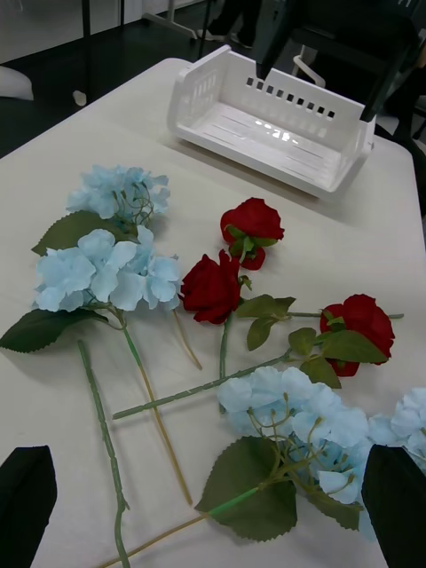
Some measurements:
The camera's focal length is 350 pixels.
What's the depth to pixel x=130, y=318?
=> Roughly 420 millimetres
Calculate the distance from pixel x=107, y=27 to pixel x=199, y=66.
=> Roughly 3276 millimetres
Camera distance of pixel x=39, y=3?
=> Roughly 2315 millimetres
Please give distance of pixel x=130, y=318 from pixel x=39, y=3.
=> Roughly 2906 millimetres
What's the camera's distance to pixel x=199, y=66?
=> Roughly 686 millimetres
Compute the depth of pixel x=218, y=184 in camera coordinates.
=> Roughly 641 millimetres
